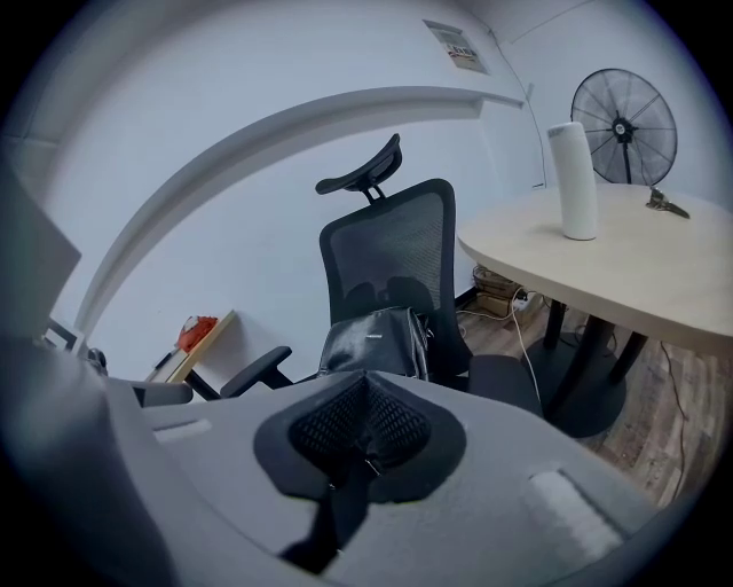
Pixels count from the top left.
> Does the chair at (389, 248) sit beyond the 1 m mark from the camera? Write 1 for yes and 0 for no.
0
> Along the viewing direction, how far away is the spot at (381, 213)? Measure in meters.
about 0.549 m
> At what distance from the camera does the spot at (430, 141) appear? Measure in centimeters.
about 80.5 cm
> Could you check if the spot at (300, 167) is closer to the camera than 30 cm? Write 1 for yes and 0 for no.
0
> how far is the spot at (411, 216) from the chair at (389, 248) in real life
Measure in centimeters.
about 11.8 cm
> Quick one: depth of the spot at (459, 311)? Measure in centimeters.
about 117.1 cm
